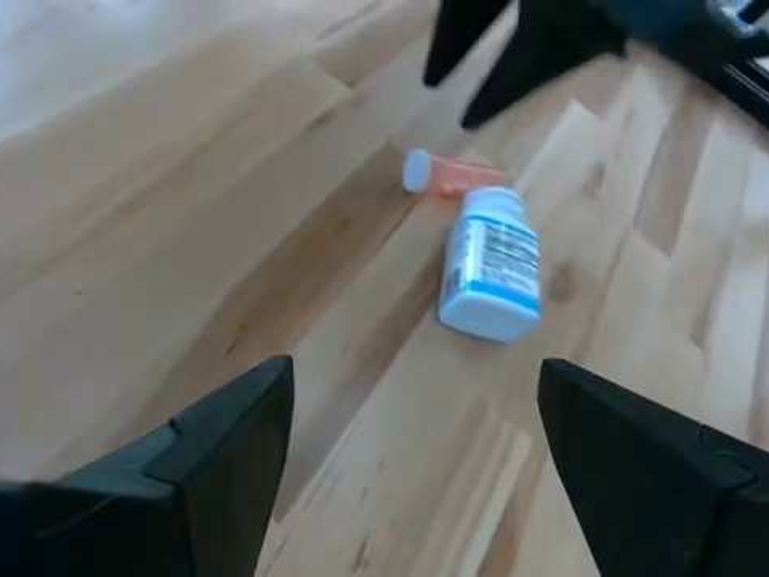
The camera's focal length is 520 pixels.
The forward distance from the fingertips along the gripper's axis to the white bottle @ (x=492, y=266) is 16.8 centimetres.
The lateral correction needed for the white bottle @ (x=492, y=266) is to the right.
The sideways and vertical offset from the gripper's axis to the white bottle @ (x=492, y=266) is 4.9 centimetres right and 2.6 centimetres down.
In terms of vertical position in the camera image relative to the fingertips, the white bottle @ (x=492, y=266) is further up.
